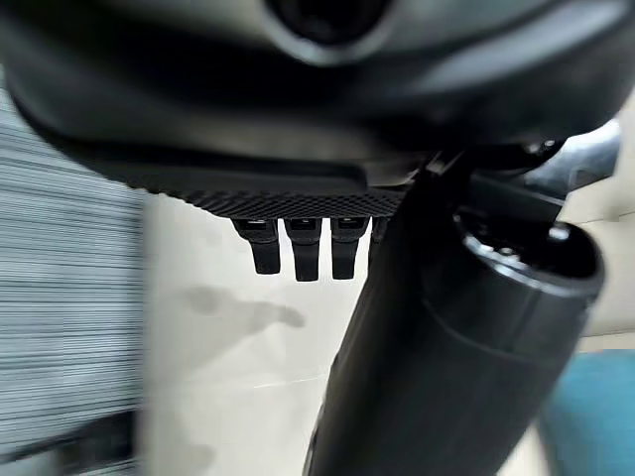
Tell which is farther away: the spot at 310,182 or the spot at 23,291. The spot at 23,291.
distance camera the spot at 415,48 47 mm.
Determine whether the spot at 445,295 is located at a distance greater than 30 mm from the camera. Yep.
